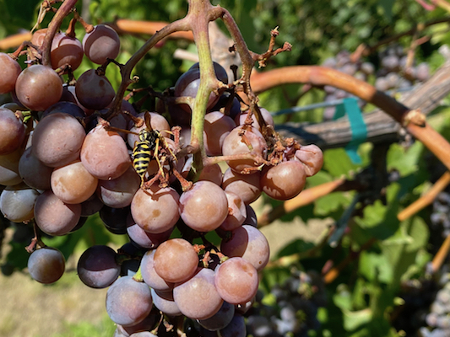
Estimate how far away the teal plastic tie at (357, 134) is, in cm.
39.0
